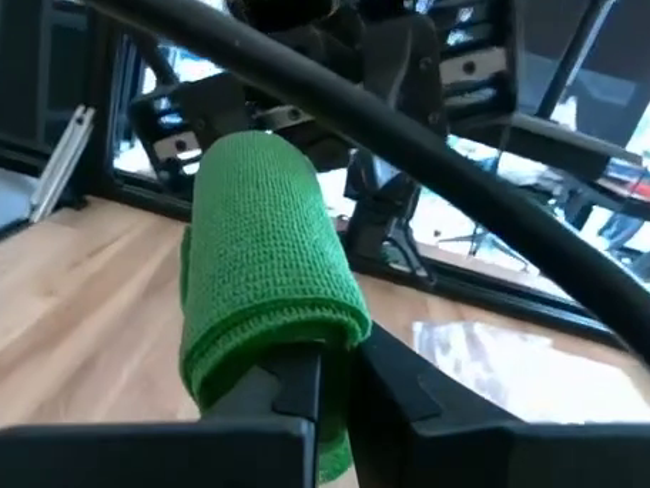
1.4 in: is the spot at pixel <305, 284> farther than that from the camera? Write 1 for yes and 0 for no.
1

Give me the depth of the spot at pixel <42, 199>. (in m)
0.479 m

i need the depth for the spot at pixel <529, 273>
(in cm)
73.0 cm

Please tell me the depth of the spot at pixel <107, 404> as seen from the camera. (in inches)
11.4 in

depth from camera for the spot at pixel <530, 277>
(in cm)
71.8 cm

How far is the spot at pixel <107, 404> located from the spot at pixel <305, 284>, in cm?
26.4 cm

